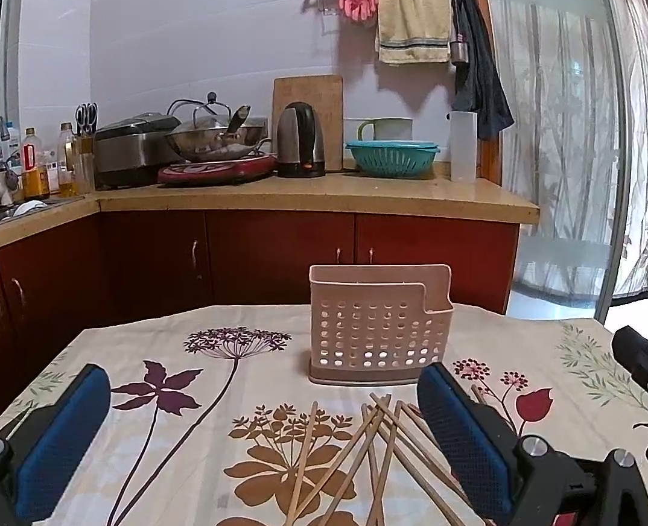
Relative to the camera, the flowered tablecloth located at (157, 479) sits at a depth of 29.9 cm.
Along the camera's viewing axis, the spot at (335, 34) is 117.1 cm out.
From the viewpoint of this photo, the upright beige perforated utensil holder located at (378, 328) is 44.6 cm away.
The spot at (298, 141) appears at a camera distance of 104.4 cm.
